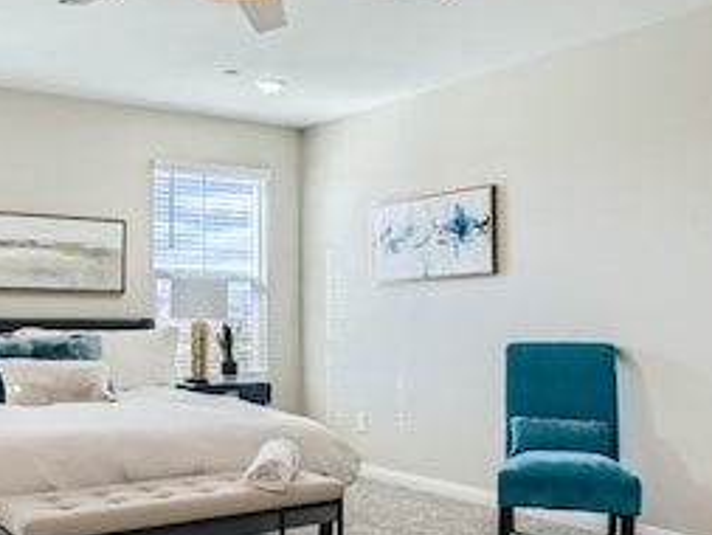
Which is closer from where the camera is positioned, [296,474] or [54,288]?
[296,474]

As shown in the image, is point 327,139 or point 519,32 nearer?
point 519,32

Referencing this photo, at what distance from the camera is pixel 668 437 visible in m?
4.38

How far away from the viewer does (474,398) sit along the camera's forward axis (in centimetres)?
531

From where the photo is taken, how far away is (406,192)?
5.85m

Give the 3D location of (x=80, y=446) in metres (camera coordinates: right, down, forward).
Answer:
(-1.06, 0.69, 3.23)

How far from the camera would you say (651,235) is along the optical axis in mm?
4532

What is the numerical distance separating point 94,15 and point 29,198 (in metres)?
1.71

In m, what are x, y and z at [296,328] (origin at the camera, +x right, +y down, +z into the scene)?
(-0.47, 0.47, 6.65)

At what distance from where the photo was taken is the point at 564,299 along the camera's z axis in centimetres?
490

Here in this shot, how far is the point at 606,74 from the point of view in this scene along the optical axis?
477 centimetres

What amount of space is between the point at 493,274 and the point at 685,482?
157 centimetres

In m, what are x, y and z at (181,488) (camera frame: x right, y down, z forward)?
(-0.65, 0.82, 3.16)

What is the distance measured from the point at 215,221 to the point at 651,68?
3067mm

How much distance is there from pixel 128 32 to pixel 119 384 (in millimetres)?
1989

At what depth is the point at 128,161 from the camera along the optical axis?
5.89m

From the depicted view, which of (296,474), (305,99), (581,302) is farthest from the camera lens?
(305,99)

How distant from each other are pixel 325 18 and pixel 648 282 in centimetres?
204

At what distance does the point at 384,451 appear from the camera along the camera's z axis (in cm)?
591

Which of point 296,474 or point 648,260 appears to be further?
point 648,260

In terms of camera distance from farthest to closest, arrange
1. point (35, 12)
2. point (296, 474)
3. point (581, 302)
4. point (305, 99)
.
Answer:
point (305, 99) → point (581, 302) → point (35, 12) → point (296, 474)

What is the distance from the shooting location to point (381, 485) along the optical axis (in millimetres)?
5680

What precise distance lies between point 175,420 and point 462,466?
7.34ft
